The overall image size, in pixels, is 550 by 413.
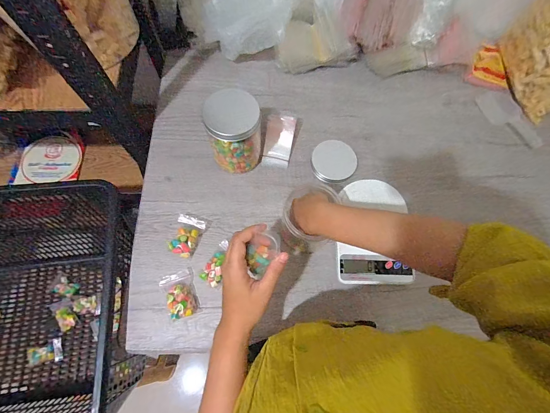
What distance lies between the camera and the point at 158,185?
0.522 metres

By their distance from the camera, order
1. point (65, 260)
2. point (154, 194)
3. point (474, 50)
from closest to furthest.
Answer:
point (154, 194)
point (474, 50)
point (65, 260)

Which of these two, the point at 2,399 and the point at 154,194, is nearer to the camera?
the point at 154,194

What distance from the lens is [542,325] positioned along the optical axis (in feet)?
0.642

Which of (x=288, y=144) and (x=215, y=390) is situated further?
(x=288, y=144)

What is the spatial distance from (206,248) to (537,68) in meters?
0.722

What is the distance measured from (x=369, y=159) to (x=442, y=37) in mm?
315

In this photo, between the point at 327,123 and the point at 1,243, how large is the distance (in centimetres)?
88.1

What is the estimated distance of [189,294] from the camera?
44.8 cm

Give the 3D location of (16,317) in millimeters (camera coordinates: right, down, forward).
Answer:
(-642, 274, 695)

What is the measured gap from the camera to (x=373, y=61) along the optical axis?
24.37 inches

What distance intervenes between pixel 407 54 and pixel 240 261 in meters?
0.582

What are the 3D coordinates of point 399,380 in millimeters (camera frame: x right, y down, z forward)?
(85, 119, 192)

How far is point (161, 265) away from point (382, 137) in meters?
0.502

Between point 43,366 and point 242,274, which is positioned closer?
point 242,274

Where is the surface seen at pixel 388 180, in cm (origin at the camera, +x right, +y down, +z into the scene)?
(22.2, -5.2, 54.9)

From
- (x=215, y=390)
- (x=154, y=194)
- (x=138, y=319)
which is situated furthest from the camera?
(x=154, y=194)

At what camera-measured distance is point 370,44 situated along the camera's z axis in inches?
22.06

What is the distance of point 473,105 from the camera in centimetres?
61.4

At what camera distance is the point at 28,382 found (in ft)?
2.103

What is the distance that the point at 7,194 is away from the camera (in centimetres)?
73.9

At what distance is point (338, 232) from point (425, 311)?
20.9 centimetres

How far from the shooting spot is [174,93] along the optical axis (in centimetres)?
59.7
